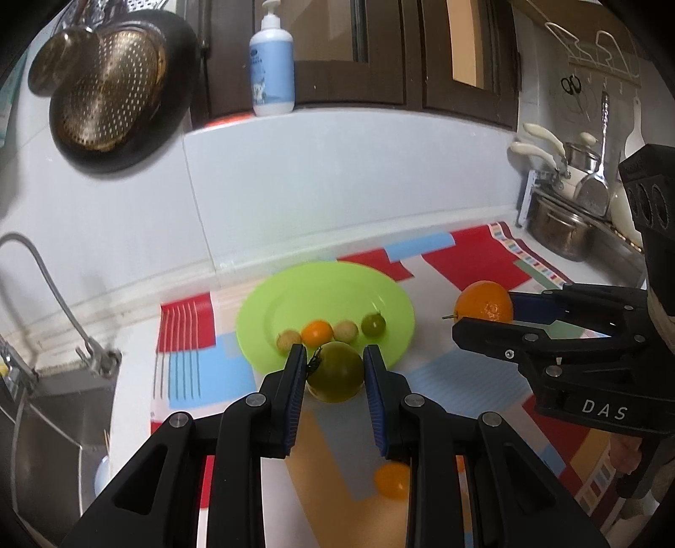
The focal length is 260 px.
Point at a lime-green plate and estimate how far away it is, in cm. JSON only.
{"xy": [331, 291], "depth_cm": 36.1}
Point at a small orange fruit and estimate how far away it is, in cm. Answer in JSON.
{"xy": [317, 331], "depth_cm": 27.5}
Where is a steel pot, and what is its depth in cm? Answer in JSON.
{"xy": [549, 219], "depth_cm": 43.4}
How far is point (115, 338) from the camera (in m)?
0.302
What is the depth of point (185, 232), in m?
0.313
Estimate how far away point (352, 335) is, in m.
0.281
